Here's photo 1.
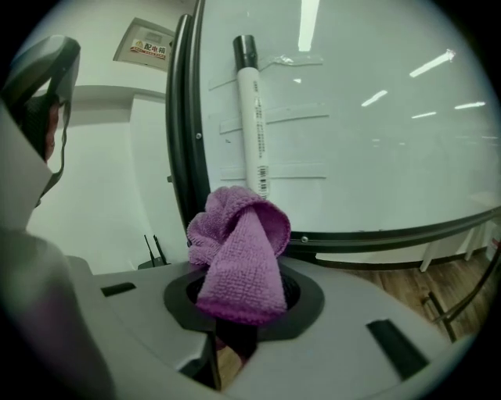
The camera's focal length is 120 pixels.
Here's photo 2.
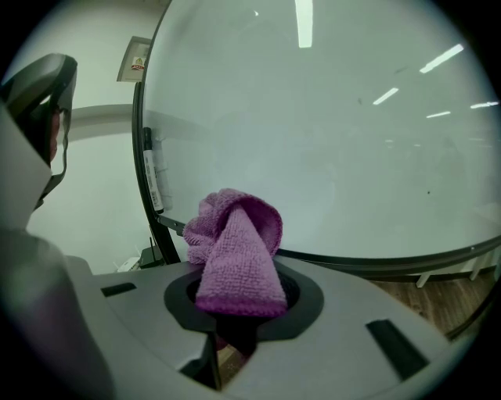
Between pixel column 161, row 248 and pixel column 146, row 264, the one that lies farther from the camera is pixel column 146, row 264.
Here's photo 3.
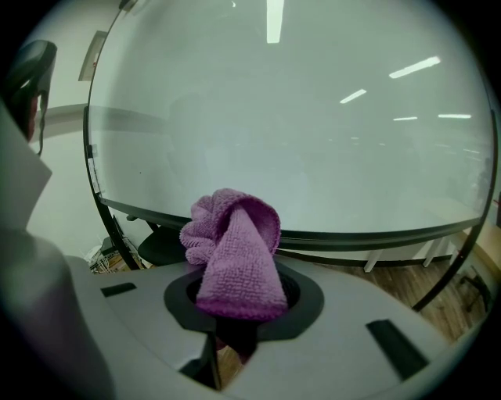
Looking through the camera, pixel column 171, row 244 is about 59.8 cm away.
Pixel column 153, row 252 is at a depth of 54.2 cm.
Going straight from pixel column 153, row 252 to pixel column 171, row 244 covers 12.6 cm.
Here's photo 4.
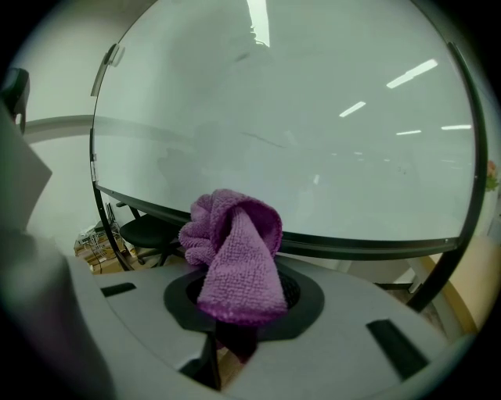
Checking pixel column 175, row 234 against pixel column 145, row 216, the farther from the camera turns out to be pixel column 145, row 216.
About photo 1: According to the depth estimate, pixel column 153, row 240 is 63.5 cm from the camera.
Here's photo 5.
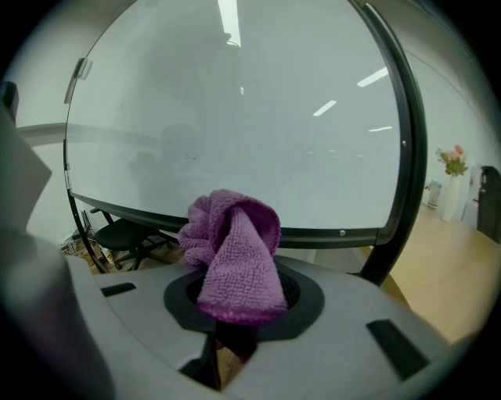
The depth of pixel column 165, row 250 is 106.2 cm.
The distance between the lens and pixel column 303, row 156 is 21.6 cm.
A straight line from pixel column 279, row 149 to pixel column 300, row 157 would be 4.5 cm long.
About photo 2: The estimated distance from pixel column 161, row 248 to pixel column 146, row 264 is 61.5 cm.
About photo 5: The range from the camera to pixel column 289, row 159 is 22.2 cm.
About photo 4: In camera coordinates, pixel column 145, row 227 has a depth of 70.8 cm.
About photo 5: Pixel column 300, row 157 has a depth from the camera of 21.8 cm.
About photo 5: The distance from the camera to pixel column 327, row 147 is 20.4 cm.
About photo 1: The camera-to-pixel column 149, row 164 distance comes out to 61.3 cm.
